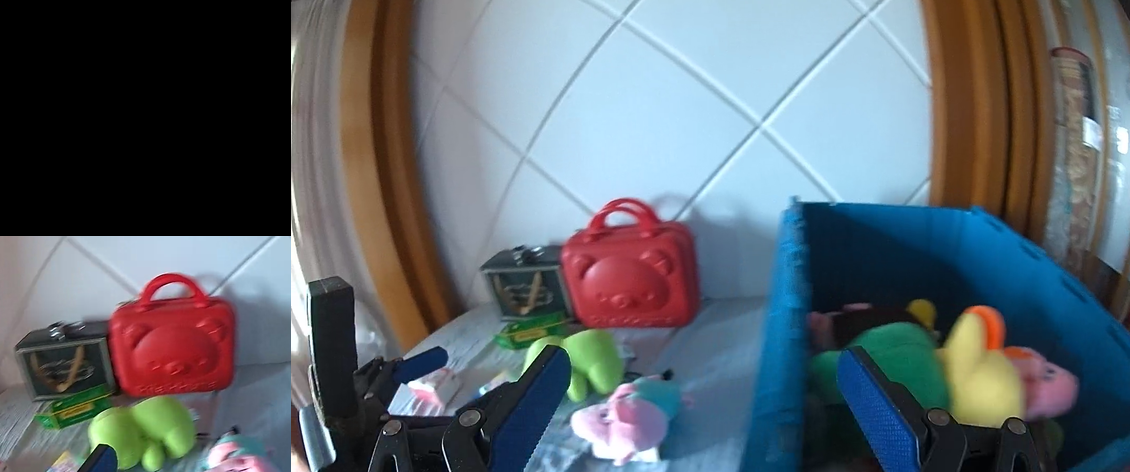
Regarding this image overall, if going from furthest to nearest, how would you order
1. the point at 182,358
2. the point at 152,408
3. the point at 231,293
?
the point at 231,293 > the point at 182,358 > the point at 152,408

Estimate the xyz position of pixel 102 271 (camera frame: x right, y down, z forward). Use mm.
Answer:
(-123, -217, 655)

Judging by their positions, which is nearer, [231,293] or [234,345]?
[234,345]

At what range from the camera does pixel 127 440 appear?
42.2 centimetres

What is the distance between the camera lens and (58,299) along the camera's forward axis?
0.691 meters

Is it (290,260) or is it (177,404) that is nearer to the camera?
(177,404)

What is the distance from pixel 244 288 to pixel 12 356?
2.456ft

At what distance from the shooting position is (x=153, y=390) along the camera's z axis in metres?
0.616

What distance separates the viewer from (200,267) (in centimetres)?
63.4

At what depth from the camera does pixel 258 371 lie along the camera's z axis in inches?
27.23

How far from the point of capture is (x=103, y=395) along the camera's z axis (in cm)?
61.9

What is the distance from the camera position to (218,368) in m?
0.580

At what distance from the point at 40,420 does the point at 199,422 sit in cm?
39.1

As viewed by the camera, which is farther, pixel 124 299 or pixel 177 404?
pixel 124 299

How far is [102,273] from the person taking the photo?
2.154 feet

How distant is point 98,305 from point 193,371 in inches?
12.66

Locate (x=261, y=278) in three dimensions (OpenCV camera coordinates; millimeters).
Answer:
(307, -213, 630)

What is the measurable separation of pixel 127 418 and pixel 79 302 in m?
0.385

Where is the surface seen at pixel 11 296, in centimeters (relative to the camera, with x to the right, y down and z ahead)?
(-41.9, -17.4, 69.1)

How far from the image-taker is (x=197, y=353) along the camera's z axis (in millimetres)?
555

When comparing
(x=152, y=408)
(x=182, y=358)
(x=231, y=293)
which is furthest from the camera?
(x=231, y=293)

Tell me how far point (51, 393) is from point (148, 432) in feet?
1.215

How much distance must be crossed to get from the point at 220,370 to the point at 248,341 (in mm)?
197
